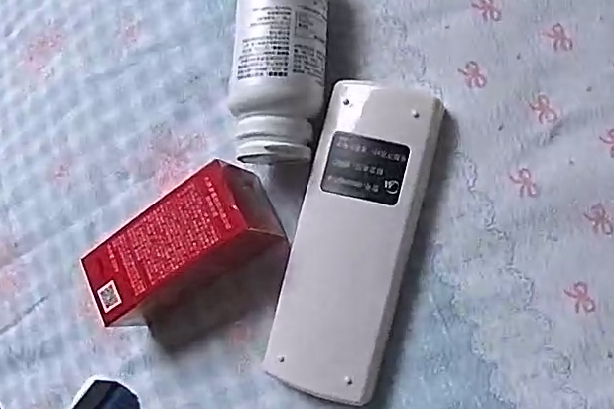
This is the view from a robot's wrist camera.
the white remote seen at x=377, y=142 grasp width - 2.2 in.
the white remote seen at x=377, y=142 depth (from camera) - 11.5 in.
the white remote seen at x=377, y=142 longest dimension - 6.0 in.
